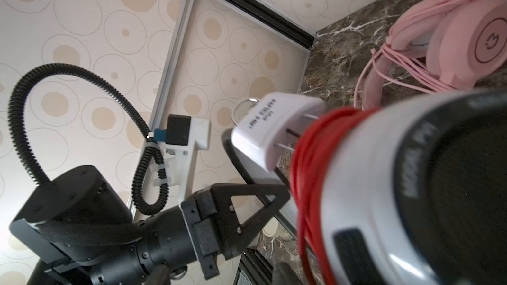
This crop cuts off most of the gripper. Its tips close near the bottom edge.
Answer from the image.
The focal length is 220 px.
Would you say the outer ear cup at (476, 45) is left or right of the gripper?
right
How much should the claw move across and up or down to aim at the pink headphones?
right: 13 inches; up: 4 inches
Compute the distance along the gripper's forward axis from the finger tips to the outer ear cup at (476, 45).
10 inches
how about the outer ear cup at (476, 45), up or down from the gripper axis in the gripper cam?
up
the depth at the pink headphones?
11 inches
